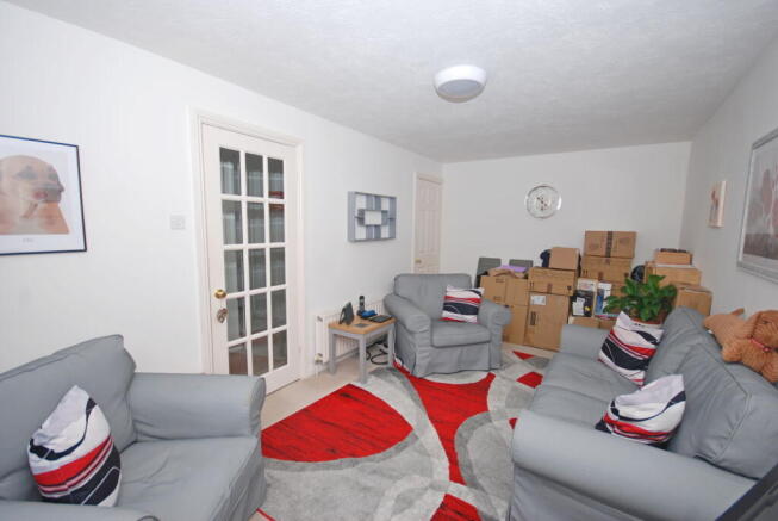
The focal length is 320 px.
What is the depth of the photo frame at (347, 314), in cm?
308.9
